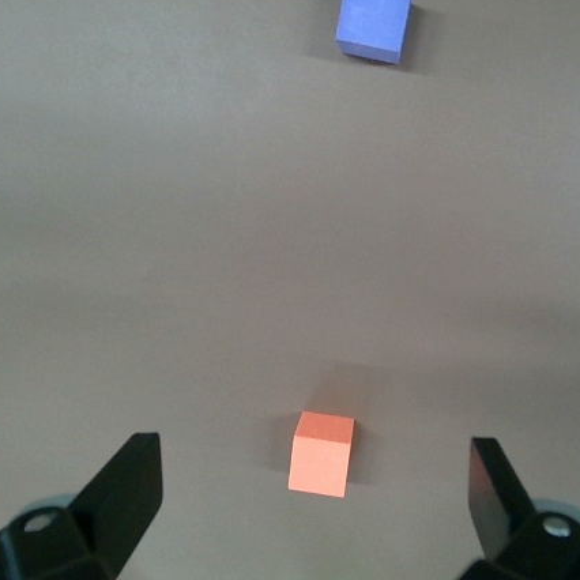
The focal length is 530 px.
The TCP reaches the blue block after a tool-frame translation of 3.3 cm right, 24.9 cm up and 33.4 cm forward.
